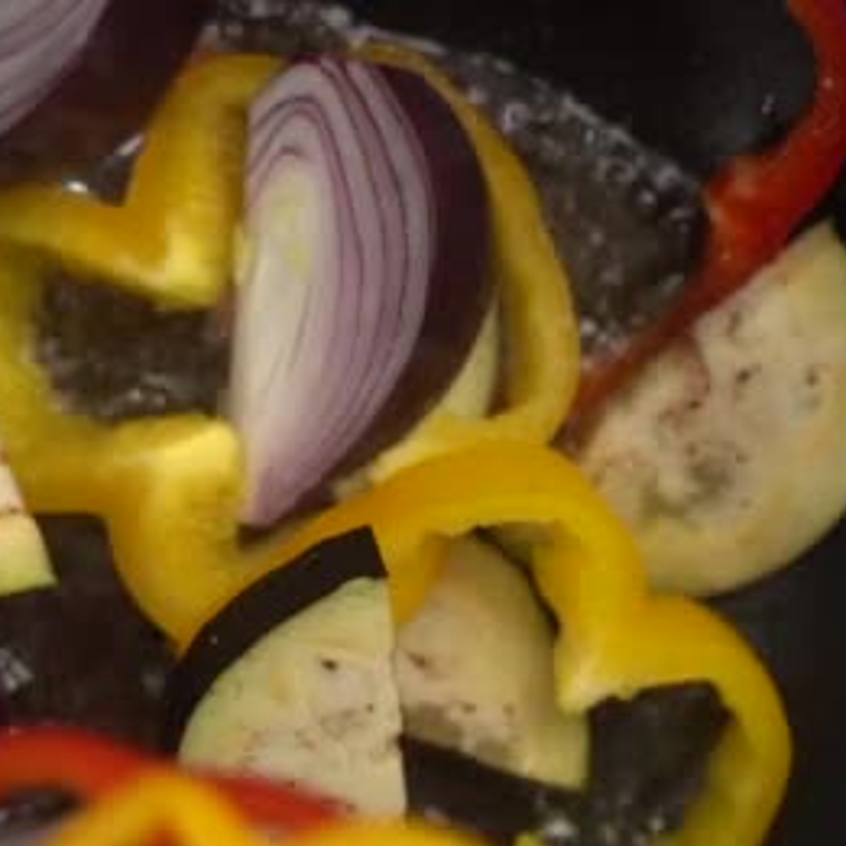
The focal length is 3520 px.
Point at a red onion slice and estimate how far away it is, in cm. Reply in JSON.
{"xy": [351, 273], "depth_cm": 45.5}
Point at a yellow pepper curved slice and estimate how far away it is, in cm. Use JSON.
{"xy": [189, 267], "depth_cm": 46.5}
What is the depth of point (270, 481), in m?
0.460
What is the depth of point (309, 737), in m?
0.445
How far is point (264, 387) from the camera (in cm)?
45.8
